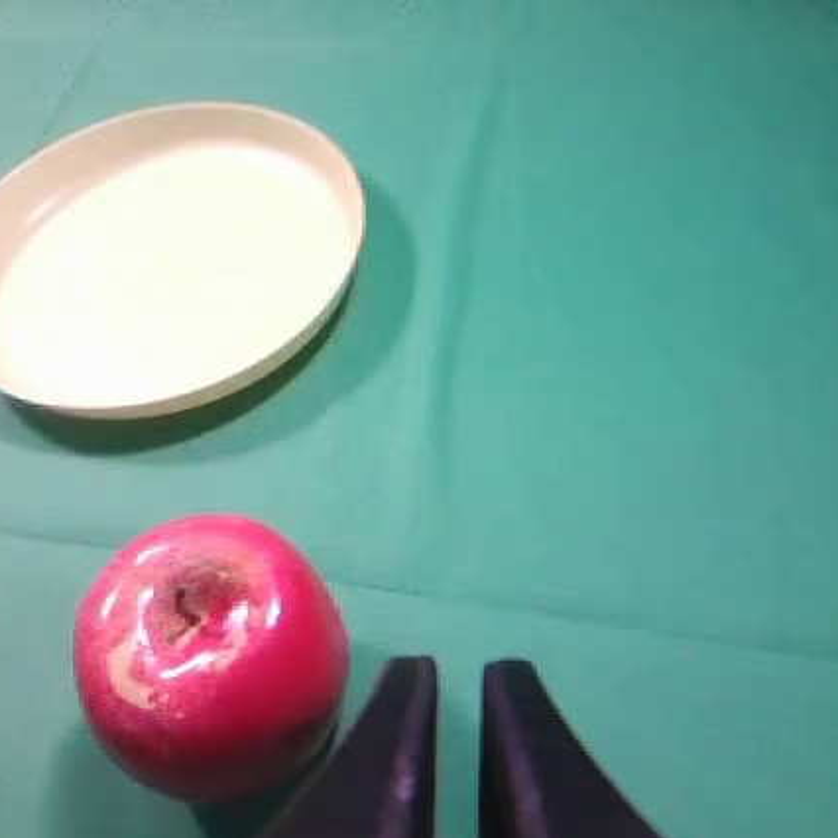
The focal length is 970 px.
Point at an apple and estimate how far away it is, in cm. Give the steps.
Location: (211, 654)
Endpoints: (167, 523), (256, 790)
Size in pixels = √((256 - 167)² + (790 - 523)²) = 281 px
Actual size ≈ 7.9 cm
Distance from the camera = focal length × actual size / size in pixels = 970 × 7.9 / 281 = 27.3 cm
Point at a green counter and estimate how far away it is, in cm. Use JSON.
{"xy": [768, 394], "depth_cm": 36.5}
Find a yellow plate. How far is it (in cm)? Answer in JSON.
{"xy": [150, 256], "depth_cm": 44.4}
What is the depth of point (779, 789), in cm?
28.7
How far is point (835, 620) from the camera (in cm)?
31.4
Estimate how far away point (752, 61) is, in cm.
47.6
